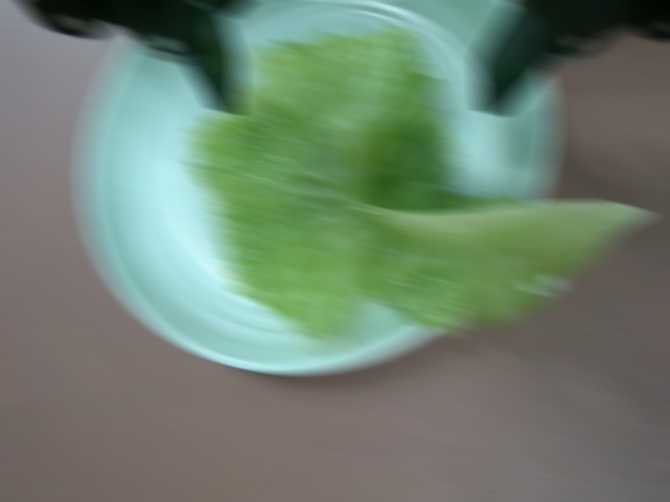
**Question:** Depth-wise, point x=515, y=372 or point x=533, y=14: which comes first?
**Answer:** point x=533, y=14

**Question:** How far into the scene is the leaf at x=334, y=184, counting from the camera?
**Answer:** ~15.9 centimeters

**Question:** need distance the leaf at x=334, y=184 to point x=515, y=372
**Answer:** ~10.1 centimeters

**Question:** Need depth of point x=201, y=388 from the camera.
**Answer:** ~18.6 centimeters

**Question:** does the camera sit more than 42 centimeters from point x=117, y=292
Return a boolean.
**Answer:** false

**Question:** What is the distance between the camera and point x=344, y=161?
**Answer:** ~15.9 centimeters

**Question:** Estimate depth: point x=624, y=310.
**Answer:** ~15.7 centimeters

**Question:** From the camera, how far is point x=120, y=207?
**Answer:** ~19.2 centimeters

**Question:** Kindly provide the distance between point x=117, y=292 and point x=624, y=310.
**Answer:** ~22.4 centimeters

